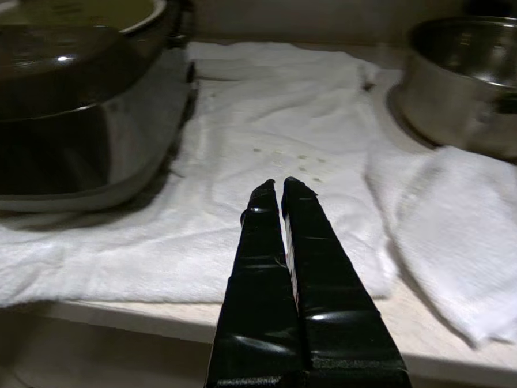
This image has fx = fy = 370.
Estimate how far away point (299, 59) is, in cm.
67.1
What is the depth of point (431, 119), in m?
0.51
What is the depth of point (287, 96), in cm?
59.1
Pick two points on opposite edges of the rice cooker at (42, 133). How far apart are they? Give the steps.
Physical span ≈ 17.1 cm
Endpoints: (31, 26), (51, 210)
Apparent span = sqrt((51 - 31)^2 + (210 - 26)^2) = 185 px
